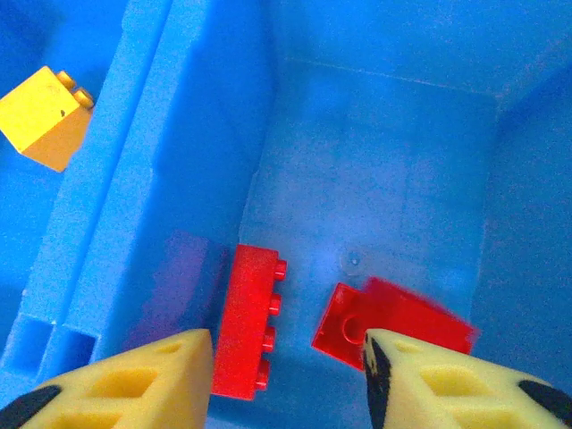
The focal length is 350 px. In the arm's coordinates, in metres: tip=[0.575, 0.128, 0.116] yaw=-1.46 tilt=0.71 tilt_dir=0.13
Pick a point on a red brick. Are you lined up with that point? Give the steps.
Red brick: at (250, 322)
Spot straight below the gripper: (290, 327)
Error right in the image ≈ -0.017 m
Error up in the image ≈ 0.004 m
Image right, in the arm's axes = (cos(yaw), sin(yaw)) = (cos(-1.46), sin(-1.46)) = (0.111, -0.994)
Image up, in the arm's axes = (-sin(yaw), cos(yaw)) = (0.994, 0.111)
Move = error right * image right + error up * image up = -0.017 * (0.111, -0.994) + 0.004 * (0.994, 0.111) = (0.002, 0.017) m
New position = tip + move = (0.575, 0.128) + (0.002, 0.017) = (0.577, 0.145) m
Length of the move = sqrt(0.002^2 + 0.017^2) = 0.017 m
Lined up (within 0.02 m)? 0.017 < 0.02, so yes
